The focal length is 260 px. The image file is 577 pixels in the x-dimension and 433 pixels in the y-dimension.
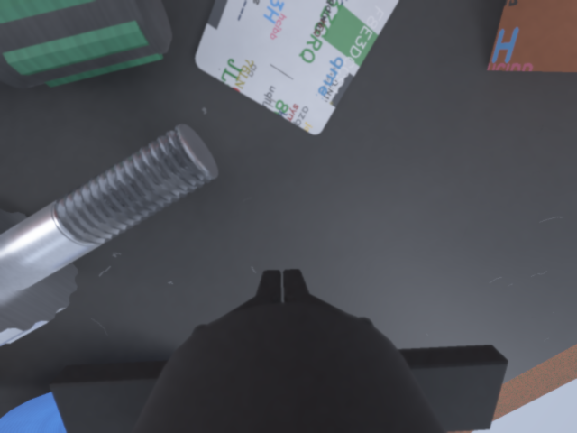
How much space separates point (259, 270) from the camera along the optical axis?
14.4 cm

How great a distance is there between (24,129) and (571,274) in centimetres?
33.2

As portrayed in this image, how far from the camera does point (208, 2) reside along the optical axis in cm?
8.5

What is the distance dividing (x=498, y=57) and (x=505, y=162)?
0.183ft

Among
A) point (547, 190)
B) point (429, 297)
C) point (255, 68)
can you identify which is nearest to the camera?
point (255, 68)

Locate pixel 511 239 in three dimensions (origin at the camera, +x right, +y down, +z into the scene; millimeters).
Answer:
(142, 15, 167)

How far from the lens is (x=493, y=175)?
139 mm

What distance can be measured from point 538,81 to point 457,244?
89mm

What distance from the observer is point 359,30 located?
3.75 inches

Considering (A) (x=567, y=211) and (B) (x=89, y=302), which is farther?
(A) (x=567, y=211)

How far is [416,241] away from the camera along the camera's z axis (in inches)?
6.04

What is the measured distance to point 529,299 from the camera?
205 mm

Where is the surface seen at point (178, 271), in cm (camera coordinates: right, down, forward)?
(-5.7, 2.9, 13.6)

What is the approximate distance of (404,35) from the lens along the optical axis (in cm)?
9.9

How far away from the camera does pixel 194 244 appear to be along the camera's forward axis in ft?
0.423

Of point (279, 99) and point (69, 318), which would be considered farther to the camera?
point (69, 318)

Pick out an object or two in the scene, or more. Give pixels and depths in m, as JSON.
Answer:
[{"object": "bolt", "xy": [89, 225], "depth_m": 0.083}]

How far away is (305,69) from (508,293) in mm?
217
